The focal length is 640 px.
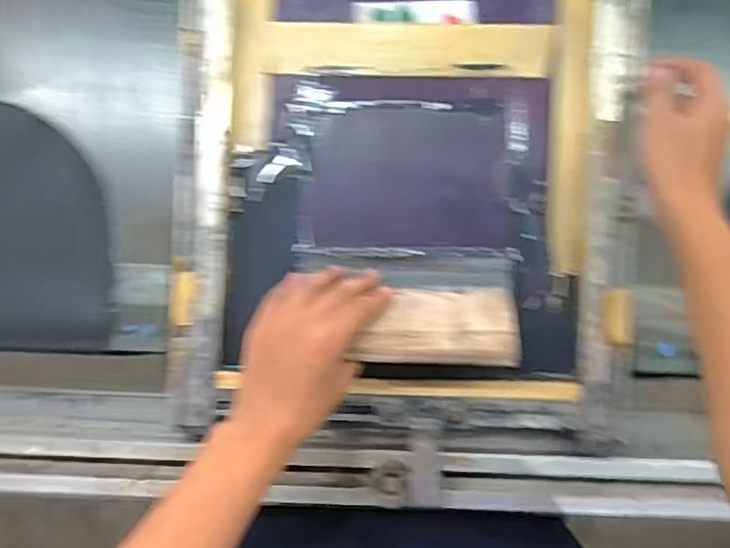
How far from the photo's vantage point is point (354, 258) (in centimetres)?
57.7

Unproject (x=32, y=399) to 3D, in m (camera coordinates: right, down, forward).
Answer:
(-0.308, 0.118, 0.614)

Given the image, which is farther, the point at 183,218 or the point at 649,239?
the point at 183,218

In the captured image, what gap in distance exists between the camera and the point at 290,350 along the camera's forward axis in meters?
0.440

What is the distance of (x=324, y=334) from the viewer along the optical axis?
0.452m

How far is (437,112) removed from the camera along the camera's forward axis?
578 mm

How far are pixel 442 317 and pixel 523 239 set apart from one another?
123 mm

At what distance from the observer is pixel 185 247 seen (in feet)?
1.891

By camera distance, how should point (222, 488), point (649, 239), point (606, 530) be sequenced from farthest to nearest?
point (606, 530)
point (649, 239)
point (222, 488)

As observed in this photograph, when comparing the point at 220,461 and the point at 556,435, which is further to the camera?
the point at 556,435

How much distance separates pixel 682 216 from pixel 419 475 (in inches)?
11.49

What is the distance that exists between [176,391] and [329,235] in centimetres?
19.5

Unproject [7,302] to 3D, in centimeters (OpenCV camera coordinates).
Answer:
(-32.5, 2.7, 60.8)

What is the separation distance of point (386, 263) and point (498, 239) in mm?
104

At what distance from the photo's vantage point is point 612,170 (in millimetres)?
533

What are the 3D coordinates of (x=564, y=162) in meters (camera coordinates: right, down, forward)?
(0.178, -0.099, 0.555)

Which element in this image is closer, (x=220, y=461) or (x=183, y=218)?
(x=220, y=461)

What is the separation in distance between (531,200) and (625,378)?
0.177 meters

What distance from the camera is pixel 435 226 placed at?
587mm

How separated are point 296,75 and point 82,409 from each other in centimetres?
36.9

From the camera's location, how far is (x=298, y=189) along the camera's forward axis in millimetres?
594

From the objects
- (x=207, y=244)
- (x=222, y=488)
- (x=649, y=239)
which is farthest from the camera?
(x=207, y=244)

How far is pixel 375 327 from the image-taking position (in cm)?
49.8
